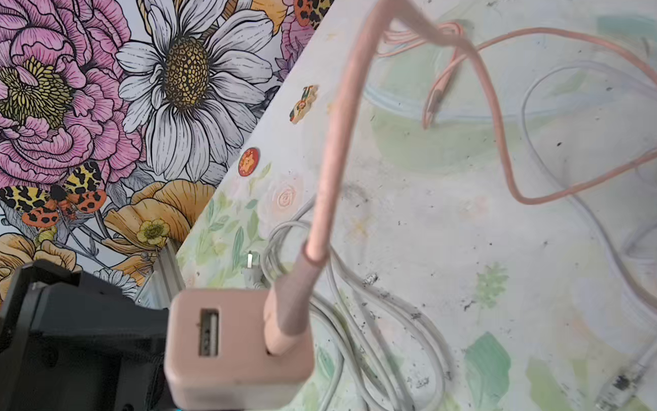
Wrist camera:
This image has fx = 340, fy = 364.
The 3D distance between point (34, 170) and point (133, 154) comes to 15 centimetres.
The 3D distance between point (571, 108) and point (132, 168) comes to 60 centimetres.
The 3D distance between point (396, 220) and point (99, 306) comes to 29 centimetres.
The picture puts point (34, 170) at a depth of 48 centimetres.
